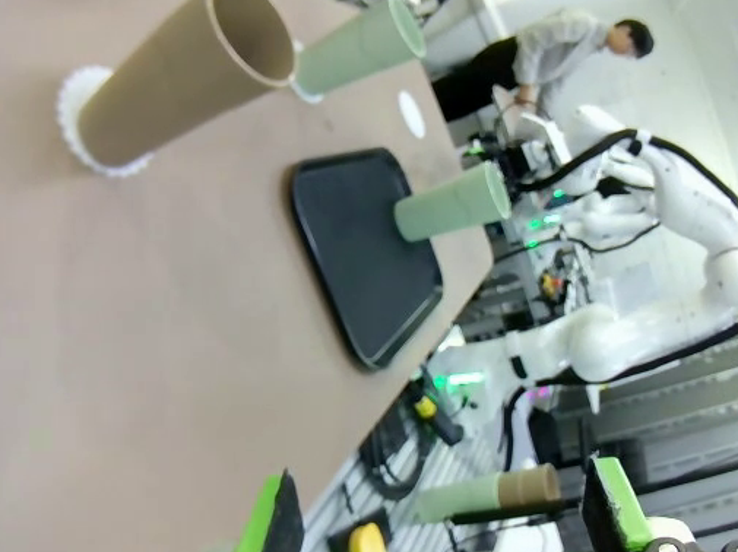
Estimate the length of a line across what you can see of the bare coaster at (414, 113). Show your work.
Physical size ≈ 10.3 cm
Edge pixels: (401, 90), (422, 137)
Size in pixels = √((422 − 401)² + (137 − 90)²) = 51 px
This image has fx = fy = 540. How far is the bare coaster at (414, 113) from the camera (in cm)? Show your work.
Depth = focal length × physical size ÷ size in pixels = 540 × 10.3 ÷ 51 = 109.1 cm
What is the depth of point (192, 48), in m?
0.272
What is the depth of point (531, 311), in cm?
258.0
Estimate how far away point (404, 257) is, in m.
0.796
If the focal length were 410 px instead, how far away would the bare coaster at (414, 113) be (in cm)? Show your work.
Depth = focal length × physical size ÷ size in pixels = 410 × 10.3 ÷ 51 = 82.8 cm
